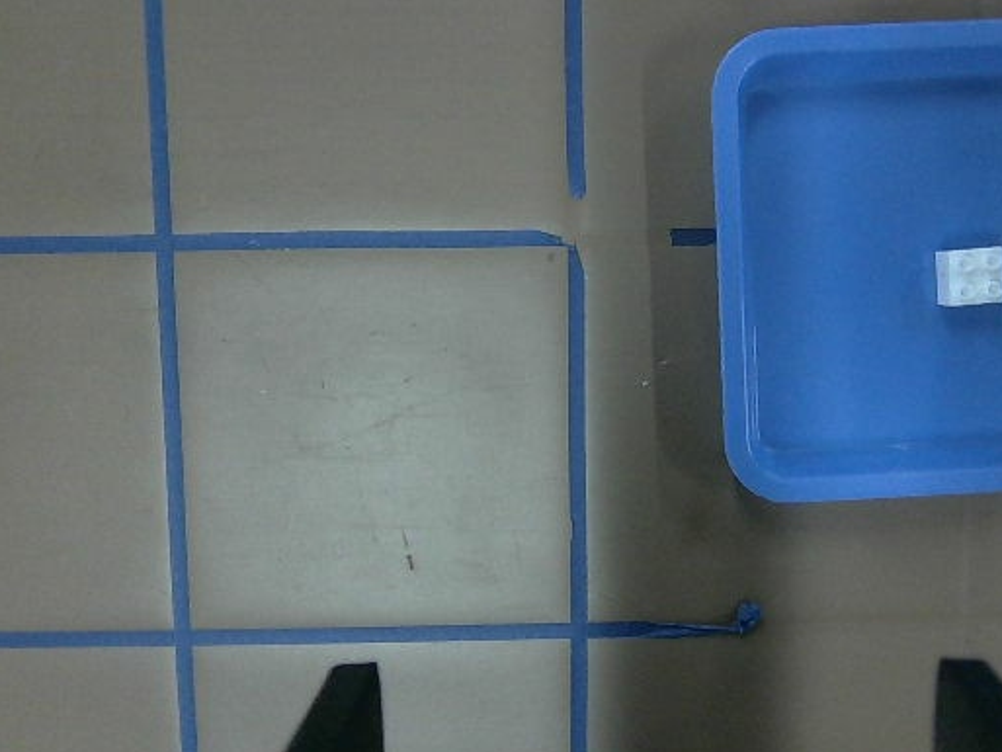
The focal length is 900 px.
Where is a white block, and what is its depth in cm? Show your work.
Location: (967, 274)
Edge pixels: (968, 248), (972, 303)
Apparent size = sqrt((972 - 968)^2 + (303 - 248)^2) = 55 px
Physical size ≈ 3.1 cm
Distance from the camera = focal length * physical size / apparent size = 900 * 3.1 / 55 = 50.7 cm
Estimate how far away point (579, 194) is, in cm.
53.1
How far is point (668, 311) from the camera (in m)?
0.54
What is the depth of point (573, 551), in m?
0.55
